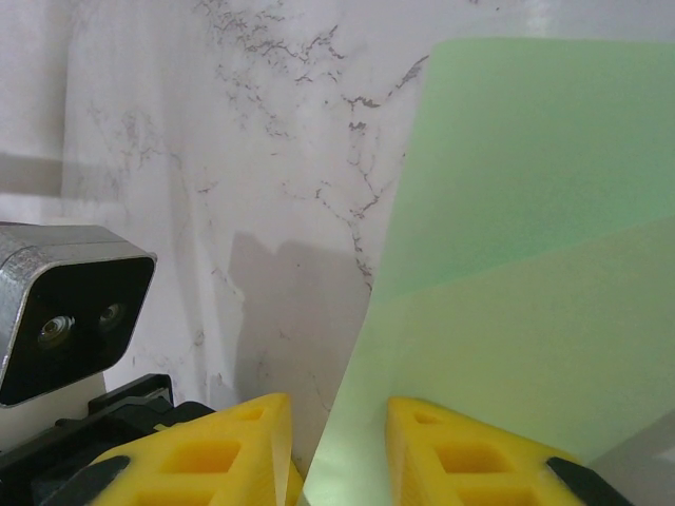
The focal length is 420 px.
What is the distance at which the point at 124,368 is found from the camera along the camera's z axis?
0.988 feet

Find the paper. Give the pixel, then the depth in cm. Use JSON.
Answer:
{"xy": [527, 211], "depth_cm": 7.8}

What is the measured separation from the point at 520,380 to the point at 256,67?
0.143 metres

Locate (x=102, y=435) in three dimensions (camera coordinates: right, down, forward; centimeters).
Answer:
(-7.6, 5.8, 13.4)

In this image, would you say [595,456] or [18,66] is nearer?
[595,456]

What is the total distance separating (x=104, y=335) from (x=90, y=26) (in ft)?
1.335

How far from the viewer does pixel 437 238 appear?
0.306ft

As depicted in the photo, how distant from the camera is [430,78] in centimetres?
9.8

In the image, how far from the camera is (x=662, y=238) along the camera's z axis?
63 millimetres

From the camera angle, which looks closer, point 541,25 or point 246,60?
point 541,25

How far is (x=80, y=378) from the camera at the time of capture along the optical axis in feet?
0.428

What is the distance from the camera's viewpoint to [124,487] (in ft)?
0.185

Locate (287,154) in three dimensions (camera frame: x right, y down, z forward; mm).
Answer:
(-17, -35, 144)

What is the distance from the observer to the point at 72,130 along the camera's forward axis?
474 millimetres

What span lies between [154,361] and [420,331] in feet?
0.679

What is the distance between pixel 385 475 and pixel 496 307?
55 mm

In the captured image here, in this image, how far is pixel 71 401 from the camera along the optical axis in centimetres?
14.0

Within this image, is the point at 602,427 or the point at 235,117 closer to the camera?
the point at 602,427
